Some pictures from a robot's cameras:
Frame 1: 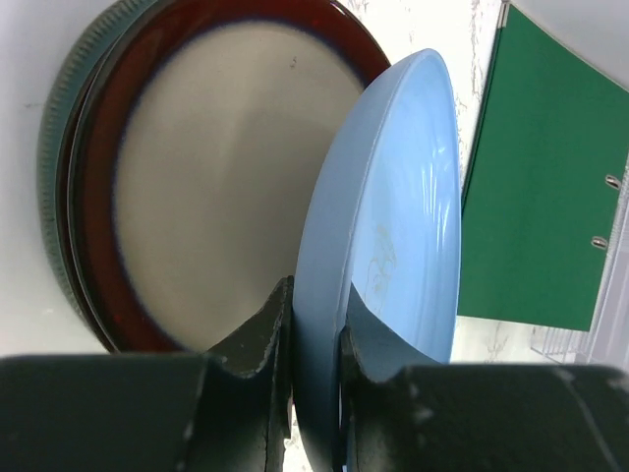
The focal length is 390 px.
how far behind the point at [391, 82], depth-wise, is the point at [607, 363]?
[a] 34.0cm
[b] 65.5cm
b
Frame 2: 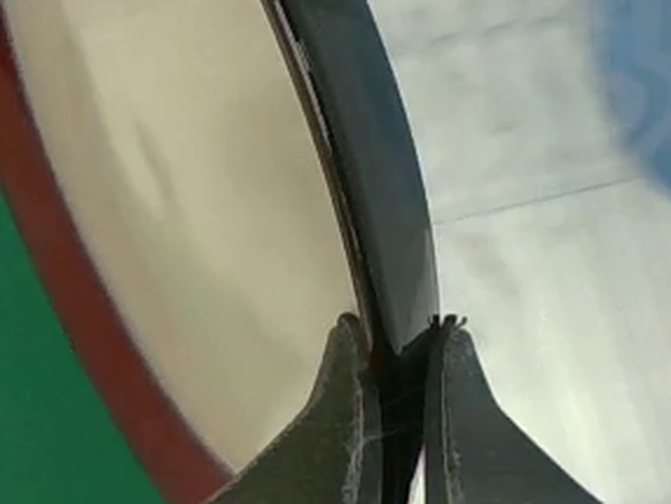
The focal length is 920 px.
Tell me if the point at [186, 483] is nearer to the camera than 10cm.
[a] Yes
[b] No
b
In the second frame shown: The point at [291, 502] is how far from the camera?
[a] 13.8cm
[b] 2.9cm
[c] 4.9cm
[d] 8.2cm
d
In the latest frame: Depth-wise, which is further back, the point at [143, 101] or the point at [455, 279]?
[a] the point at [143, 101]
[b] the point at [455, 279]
b
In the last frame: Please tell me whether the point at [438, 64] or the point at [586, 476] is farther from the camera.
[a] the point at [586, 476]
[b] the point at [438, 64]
b
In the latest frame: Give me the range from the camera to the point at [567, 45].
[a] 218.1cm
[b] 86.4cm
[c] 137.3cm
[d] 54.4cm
d
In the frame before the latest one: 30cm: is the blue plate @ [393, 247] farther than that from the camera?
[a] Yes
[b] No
b
